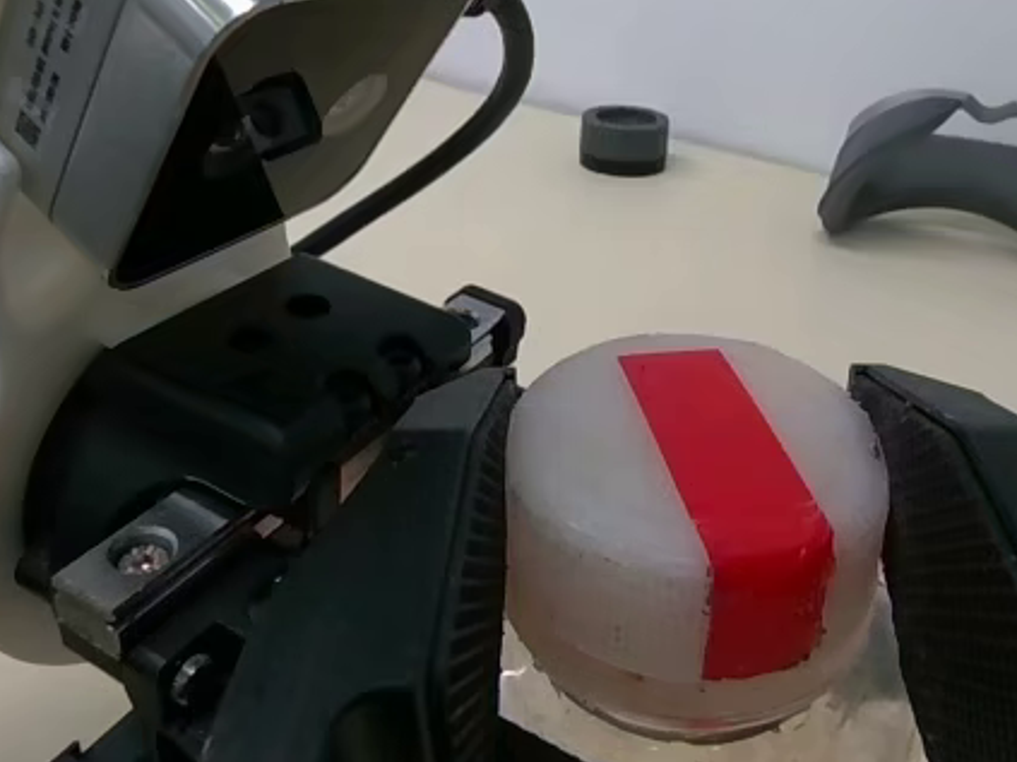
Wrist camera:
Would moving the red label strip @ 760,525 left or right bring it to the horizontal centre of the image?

Left

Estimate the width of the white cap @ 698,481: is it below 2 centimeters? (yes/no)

No

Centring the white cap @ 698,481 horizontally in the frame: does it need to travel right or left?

Left

